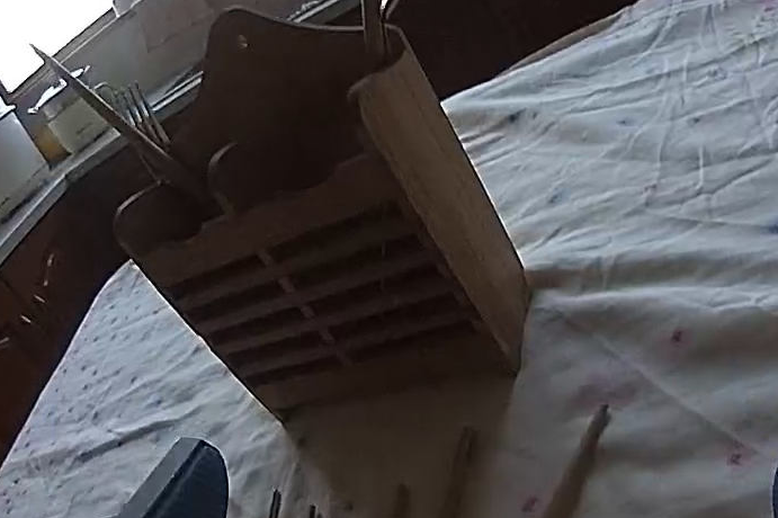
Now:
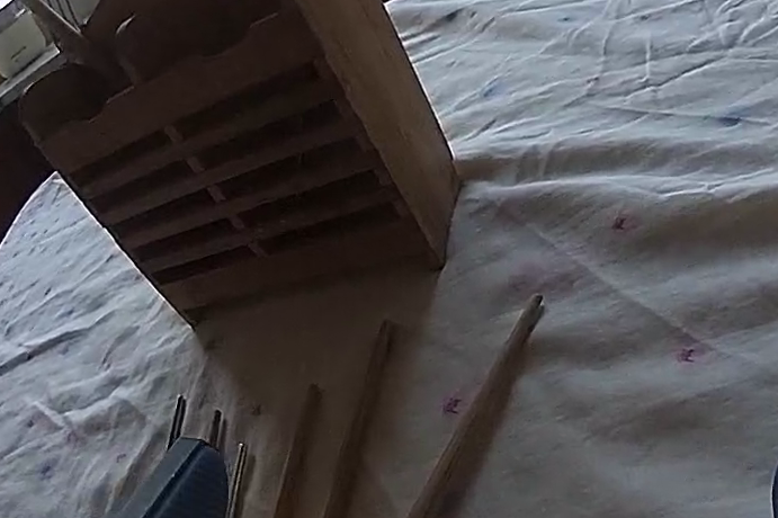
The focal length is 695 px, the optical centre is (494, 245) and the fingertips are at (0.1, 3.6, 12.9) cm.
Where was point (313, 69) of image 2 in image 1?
[396, 207]
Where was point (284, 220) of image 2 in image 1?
[369, 334]
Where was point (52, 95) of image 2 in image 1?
[146, 214]
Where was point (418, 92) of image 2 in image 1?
[490, 216]
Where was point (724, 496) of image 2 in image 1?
out of view
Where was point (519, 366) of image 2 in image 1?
[588, 469]
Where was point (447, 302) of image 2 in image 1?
[521, 409]
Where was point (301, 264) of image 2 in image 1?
[385, 371]
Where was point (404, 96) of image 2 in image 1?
[478, 222]
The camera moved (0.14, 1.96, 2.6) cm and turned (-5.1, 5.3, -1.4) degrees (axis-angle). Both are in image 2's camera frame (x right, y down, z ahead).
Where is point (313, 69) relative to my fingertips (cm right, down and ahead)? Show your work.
In image 1: (396, 207)
Lens distortion: too large to triangulate
Depth ≈ 21.2 cm
Right of the camera ≈ -5.8 cm
Down from the camera ≈ -5.7 cm
From the fingertips = (right, down, depth) − fingertips = (-5.8, -5.7, 21.2) − (0.1, 3.6, 12.9) = (-5.9, -9.3, 8.3) cm
Would the fingertips close on that exact spot? no
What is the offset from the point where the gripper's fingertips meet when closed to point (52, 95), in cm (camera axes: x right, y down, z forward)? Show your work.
In image 1: (146, 214)
Lens distortion: too large to triangulate
Depth ≈ 23.4 cm
Right of the camera ≈ -17.8 cm
Down from the camera ≈ -6.1 cm
From the fingertips = (right, down, depth) − fingertips = (-17.8, -6.1, 23.4) − (0.1, 3.6, 12.9) = (-17.9, -9.7, 10.5) cm
Would the fingertips close on that exact spot? no
